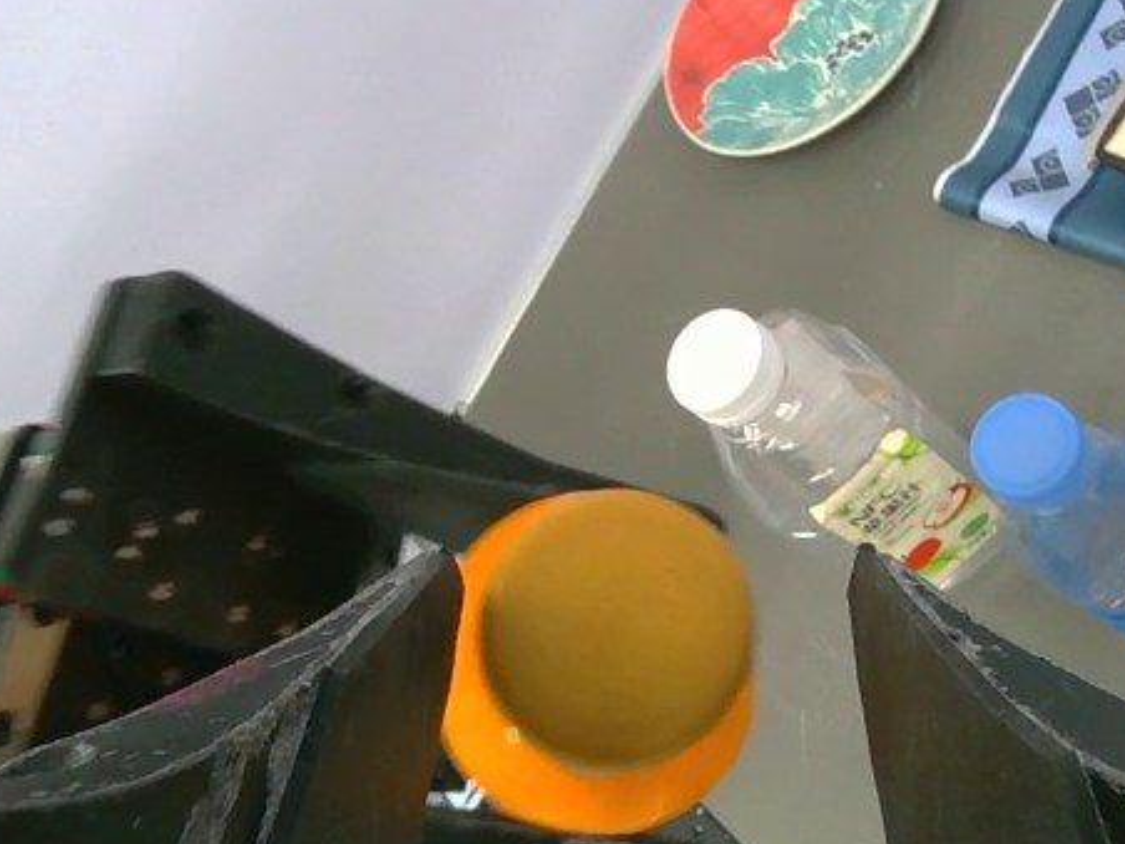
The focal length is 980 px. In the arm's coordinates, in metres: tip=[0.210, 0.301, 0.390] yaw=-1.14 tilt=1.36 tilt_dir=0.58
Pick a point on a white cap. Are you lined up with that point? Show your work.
White cap: pixel (725, 357)
Where the gripper would land, going straight down: (727, 601)
Gap right in the image ≈ -0.073 m
Gap up in the image ≈ 0.128 m
Image right, in the arm's axes = (cos(yaw), sin(yaw)) = (cos(-1.14), sin(-1.14)) = (0.418, -0.909)
Image up, in the arm's axes = (-sin(yaw), cos(yaw)) = (0.909, 0.418)
Move = gap right × image right + gap up × image up = -0.073 × (0.418, -0.909) + 0.128 × (0.909, 0.418) = (0.086, 0.120) m
Target = tip + move = (0.210, 0.301) + (0.086, 0.120) = (0.296, 0.421) m
Distance to move = √(0.086² + 0.120²) = 0.148 m
Lined up (within 0.02 m)? 0.148 ≥ 0.02, so no
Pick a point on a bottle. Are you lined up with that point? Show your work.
Bottle: pixel (825, 444)
Where the gripper would land, going straight down: (727, 601)
Gap right in the image ≈ -0.061 m (measured parallel to the ground, though from here the point appears right of the landing spot)
Gap up in the image ≈ 0.109 m
Image right, in the arm's axes = (cos(yaw), sin(yaw)) = (cos(-1.14), sin(-1.14)) = (0.418, -0.909)
Image up, in the arm's axes = (-sin(yaw), cos(yaw)) = (0.909, 0.418)
Move = gap right × image right + gap up × image up = -0.061 × (0.418, -0.909) + 0.109 × (0.909, 0.418) = (0.074, 0.101) m
Target = tip + move = (0.210, 0.301) + (0.074, 0.101) = (0.284, 0.402) m
Distance to move = √(0.074² + 0.101²) = 0.125 m
Lined up (within 0.02 m)? 0.125 ≥ 0.02, so no
